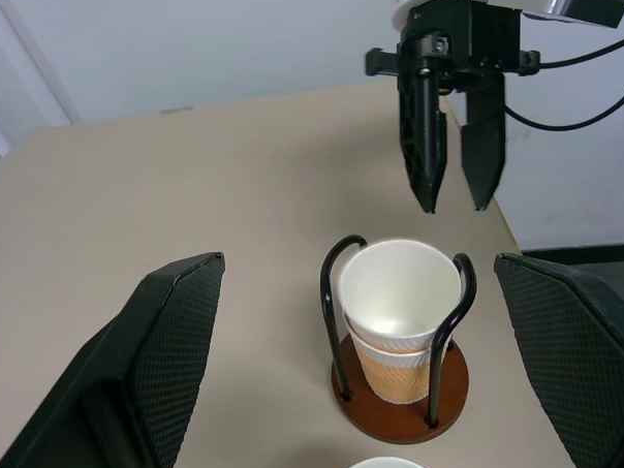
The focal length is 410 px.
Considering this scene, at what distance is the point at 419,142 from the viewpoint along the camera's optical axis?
224mm

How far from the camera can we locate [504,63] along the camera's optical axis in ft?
0.740

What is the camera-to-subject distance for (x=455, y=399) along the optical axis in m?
0.291

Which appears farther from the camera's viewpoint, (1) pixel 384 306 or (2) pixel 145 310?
(1) pixel 384 306

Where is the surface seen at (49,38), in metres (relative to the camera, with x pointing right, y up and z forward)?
(-0.511, 0.380, 0.787)

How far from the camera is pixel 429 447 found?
279mm

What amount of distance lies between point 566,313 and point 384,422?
24.6 cm

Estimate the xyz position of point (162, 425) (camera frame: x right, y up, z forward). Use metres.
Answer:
(-0.025, -0.032, 0.068)

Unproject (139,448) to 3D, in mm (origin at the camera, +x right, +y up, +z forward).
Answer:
(-27, -34, 63)

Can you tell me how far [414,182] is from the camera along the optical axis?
24.8cm

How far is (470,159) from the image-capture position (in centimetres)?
26.0

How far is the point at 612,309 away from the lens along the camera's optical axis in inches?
2.59

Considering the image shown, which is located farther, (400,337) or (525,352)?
(400,337)

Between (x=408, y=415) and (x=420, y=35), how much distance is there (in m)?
0.248

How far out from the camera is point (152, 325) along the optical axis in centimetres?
6.5

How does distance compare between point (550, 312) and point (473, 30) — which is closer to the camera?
point (550, 312)

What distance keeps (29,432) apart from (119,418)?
0.011 m

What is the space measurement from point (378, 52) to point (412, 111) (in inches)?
1.65

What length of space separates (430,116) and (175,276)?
18.4cm

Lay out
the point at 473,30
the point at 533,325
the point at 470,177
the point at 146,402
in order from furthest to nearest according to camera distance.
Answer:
the point at 470,177
the point at 473,30
the point at 533,325
the point at 146,402

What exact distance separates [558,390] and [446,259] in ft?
0.585

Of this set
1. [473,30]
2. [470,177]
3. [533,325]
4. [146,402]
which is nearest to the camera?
[146,402]

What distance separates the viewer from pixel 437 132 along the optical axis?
22.3 centimetres
